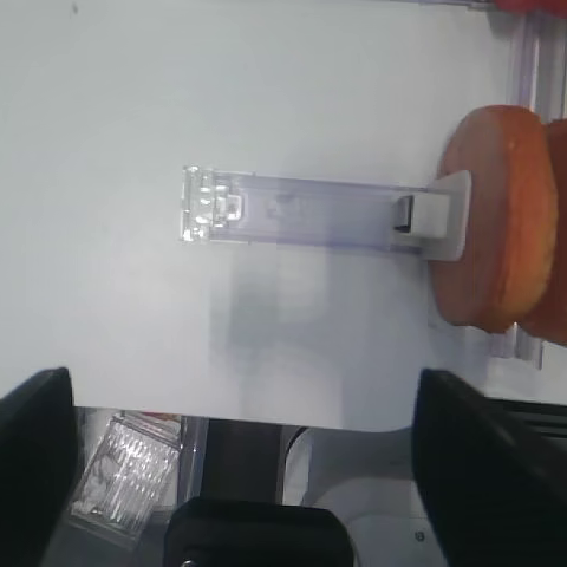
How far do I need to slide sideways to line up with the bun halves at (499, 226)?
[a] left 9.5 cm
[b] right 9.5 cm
b
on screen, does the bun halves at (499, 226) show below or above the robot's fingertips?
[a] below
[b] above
b
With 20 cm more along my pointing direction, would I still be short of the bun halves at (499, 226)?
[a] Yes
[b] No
b
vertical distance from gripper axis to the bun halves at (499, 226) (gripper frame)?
Up 0.3 cm
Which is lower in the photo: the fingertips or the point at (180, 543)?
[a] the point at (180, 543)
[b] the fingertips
a
